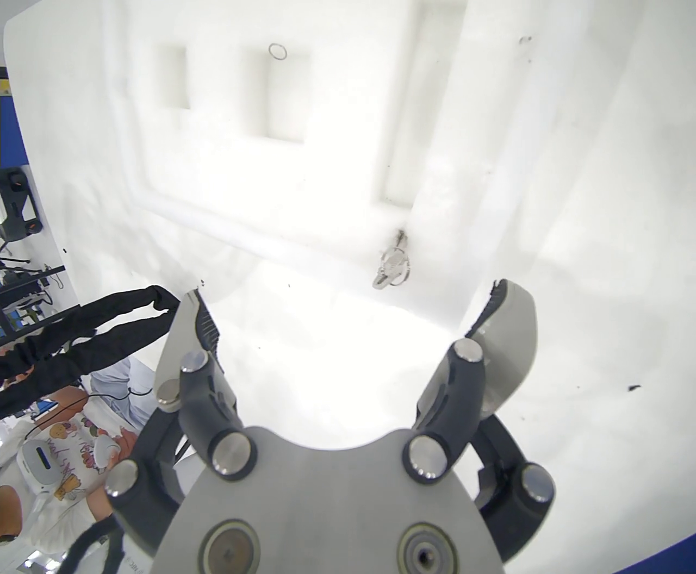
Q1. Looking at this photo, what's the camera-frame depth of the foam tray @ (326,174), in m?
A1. 0.157

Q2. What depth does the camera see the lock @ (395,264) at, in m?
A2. 0.154

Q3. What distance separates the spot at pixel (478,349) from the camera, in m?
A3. 0.082

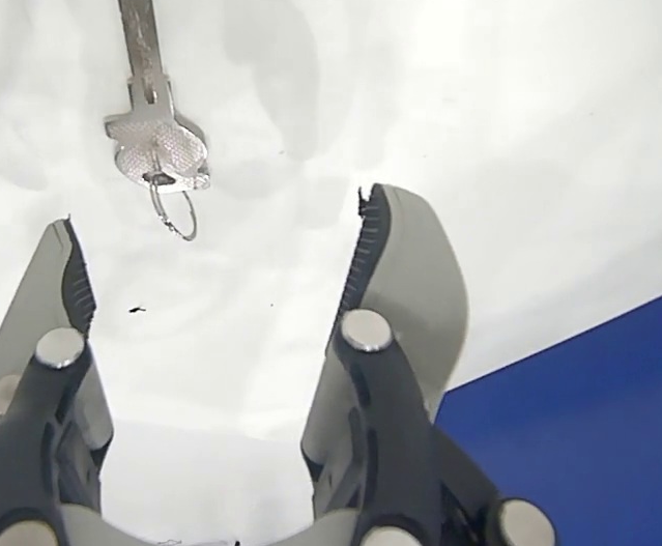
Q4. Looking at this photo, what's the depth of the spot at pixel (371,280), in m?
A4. 0.104

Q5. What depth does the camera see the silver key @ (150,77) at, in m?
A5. 0.108

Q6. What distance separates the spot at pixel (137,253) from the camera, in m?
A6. 0.162

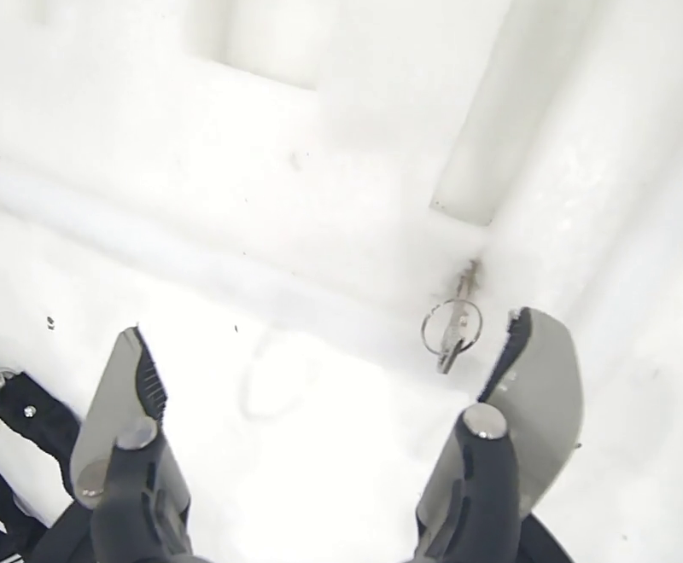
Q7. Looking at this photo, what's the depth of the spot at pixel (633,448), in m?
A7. 0.178

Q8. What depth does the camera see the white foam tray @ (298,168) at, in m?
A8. 0.146

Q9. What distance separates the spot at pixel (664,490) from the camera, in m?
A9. 0.180

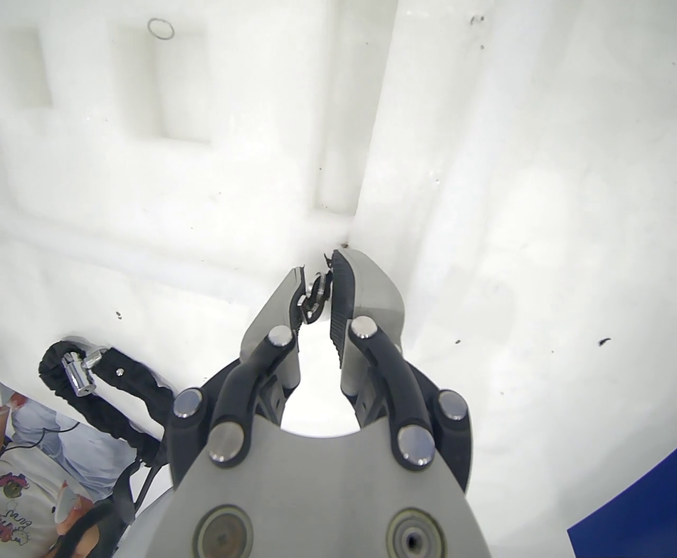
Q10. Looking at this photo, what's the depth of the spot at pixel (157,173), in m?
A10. 0.162

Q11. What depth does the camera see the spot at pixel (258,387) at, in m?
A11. 0.069

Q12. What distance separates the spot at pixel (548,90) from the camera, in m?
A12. 0.106

